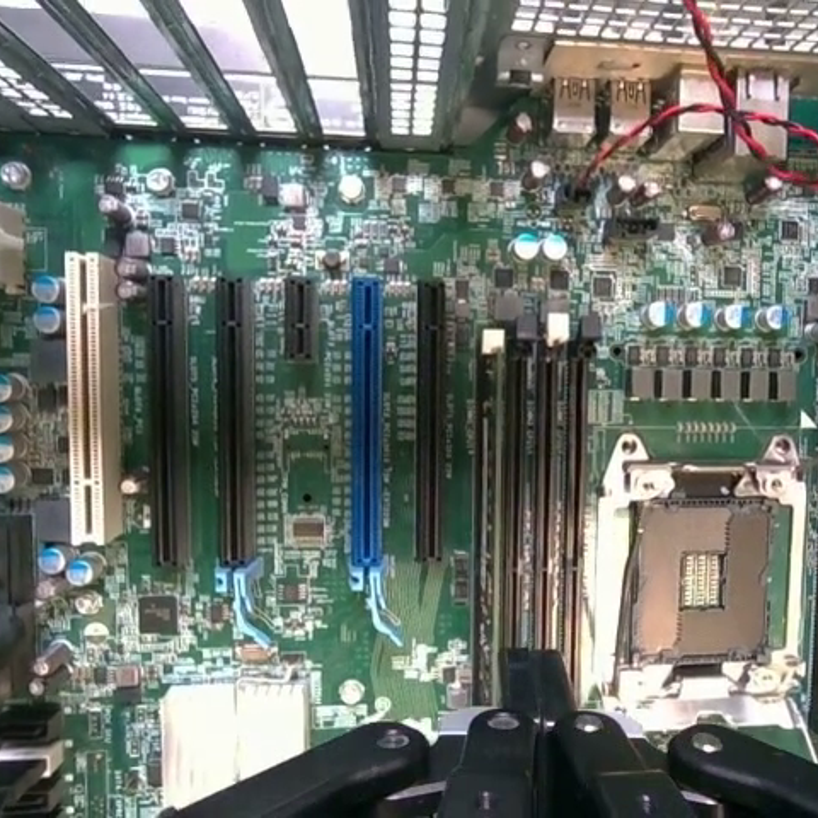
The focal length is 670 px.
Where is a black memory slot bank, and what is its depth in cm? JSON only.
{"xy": [534, 495], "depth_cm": 22.4}
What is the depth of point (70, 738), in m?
0.21
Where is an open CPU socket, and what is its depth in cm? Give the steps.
Pixel: (702, 580)
Endpoints: (588, 583), (803, 585)
Size in the image = √((803 - 588)² + (585 - 583)²) = 215 px
True size ≈ 7.9 cm
Distance from the camera = focal length × true size / size in the image = 670 × 7.9 / 215 = 24.6 cm
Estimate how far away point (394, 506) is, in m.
0.22
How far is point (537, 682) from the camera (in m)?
0.13
